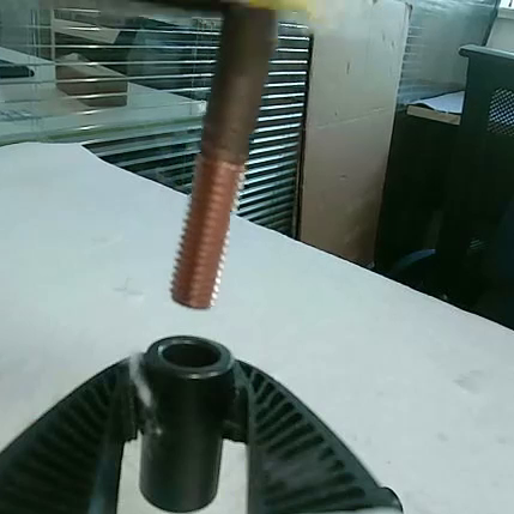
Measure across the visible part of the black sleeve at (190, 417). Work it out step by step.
Actual size ≈ 4.2 cm
Edge pixels: (183, 335), (199, 509)
Size in the image = √((199 − 183)² + (509 − 335)²) = 175 px
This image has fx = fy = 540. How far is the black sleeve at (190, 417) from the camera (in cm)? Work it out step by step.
Distance = focal length × actual size / size in the image = 540 × 4.2 / 175 = 13.0 cm
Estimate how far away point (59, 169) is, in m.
0.63
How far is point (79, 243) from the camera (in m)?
0.47
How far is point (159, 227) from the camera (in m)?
0.52
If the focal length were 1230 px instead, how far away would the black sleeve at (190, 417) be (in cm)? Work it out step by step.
Distance = focal length × actual size / size in the image = 1230 × 4.2 / 175 = 29.5 cm
